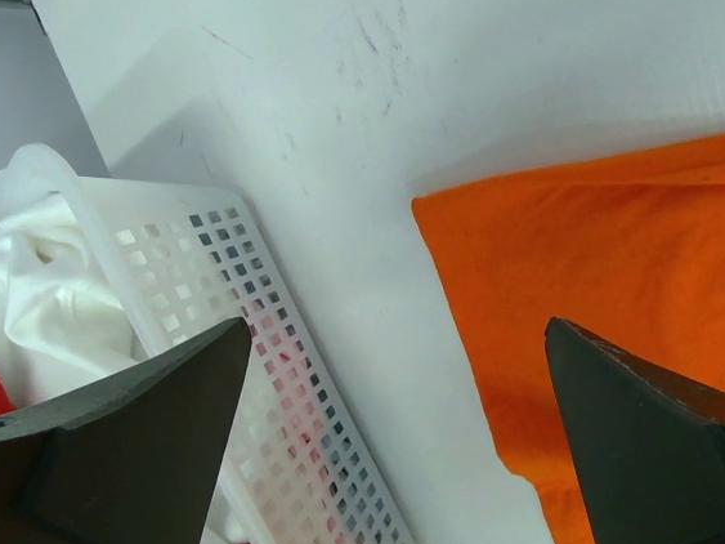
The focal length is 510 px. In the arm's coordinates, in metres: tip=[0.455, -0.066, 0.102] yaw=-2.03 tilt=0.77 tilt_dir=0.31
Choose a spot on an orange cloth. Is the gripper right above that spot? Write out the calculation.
Orange cloth: pixel (671, 249)
Where the gripper would land: (509, 249)
Gap right in the image: about 0.061 m
Gap up in the image: about 0.011 m
Image right, in the arm's axes = (cos(yaw), sin(yaw)) = (cos(-2.03), sin(-2.03)) = (-0.443, -0.896)
Image up, in the arm's axes = (-sin(yaw), cos(yaw)) = (0.896, -0.443)
Move = gap right * image right + gap up * image up = 0.061 * (-0.443, -0.896) + 0.011 * (0.896, -0.443) = (-0.017, -0.060) m
New position = tip + move = (0.455, -0.066) + (-0.017, -0.060) = (0.438, -0.126) m
Length of the move = sqrt((-0.017)^2 + (-0.060)^2) = 0.062 m
Lined up (within 0.02 m)? 0.062 >= 0.02, so no
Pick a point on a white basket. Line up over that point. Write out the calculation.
White basket: pixel (182, 254)
Where the gripper would land: (509, 249)
Gap right in the image: about -0.137 m
Gap up in the image: about -0.010 m
Image right, in the arm's axes = (cos(yaw), sin(yaw)) = (cos(-2.03), sin(-2.03)) = (-0.443, -0.896)
Image up, in the arm's axes = (-sin(yaw), cos(yaw)) = (0.896, -0.443)
Move = gap right * image right + gap up * image up = -0.137 * (-0.443, -0.896) + (-0.010) * (0.896, -0.443) = (0.052, 0.127) m
New position = tip + move = (0.455, -0.066) + (0.052, 0.127) = (0.507, 0.061) m
Length of the move = sqrt(0.052^2 + 0.127^2) = 0.137 m
Already lined up (within 0.02 m)? 0.137 >= 0.02, so no
